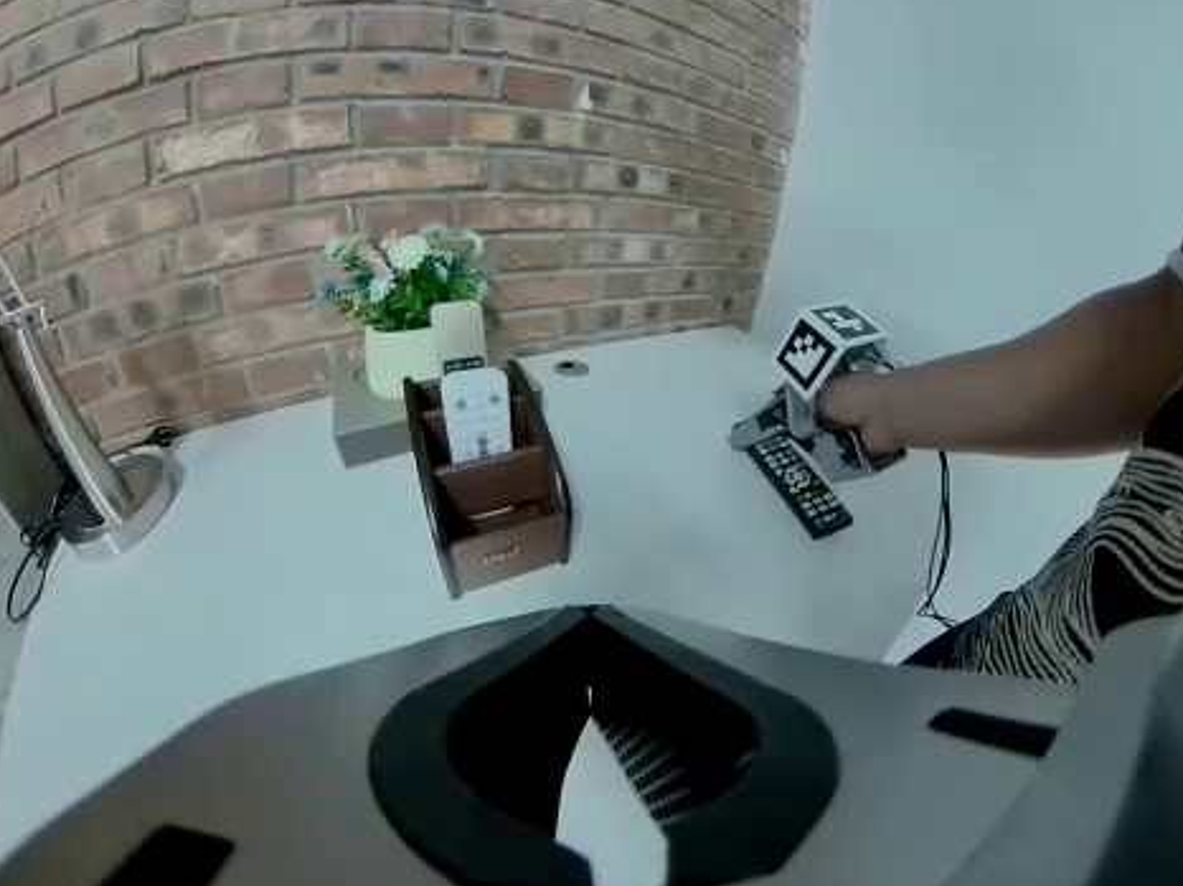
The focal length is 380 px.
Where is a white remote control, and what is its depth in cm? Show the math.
Position in the image: (478, 392)
Edges: (447, 419), (509, 409)
Apparent span = sqrt((509 - 447)^2 + (419 - 409)^2) = 63 px
Physical span ≈ 4.8 cm
Distance = focal length * physical span / apparent span = 380 * 4.8 / 63 = 29.0 cm
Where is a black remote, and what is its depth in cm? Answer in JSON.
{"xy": [778, 455], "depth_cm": 42.6}
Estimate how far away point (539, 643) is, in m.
0.082
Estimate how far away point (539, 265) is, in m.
0.564
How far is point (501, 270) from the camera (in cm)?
53.6
